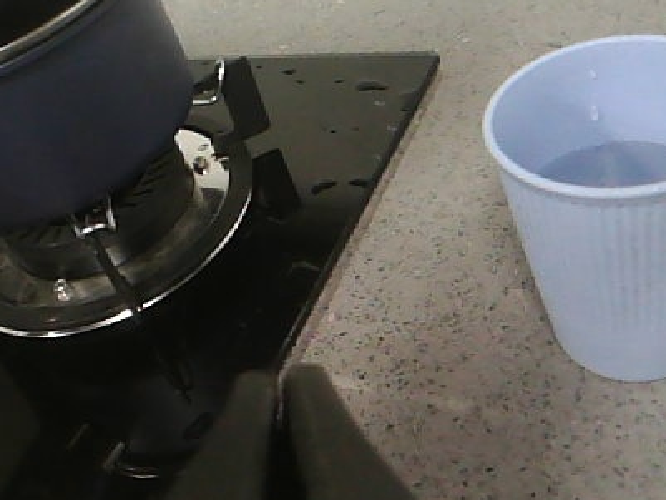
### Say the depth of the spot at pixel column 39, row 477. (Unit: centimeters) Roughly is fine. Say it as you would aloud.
thirty-five centimetres

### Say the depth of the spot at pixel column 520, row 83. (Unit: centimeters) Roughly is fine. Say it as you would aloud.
twenty-nine centimetres

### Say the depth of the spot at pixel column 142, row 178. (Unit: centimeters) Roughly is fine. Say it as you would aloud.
forty-two centimetres

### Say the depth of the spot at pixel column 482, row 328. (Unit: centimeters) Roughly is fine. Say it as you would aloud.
thirty-five centimetres

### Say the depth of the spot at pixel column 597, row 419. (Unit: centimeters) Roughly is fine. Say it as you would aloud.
thirty-one centimetres

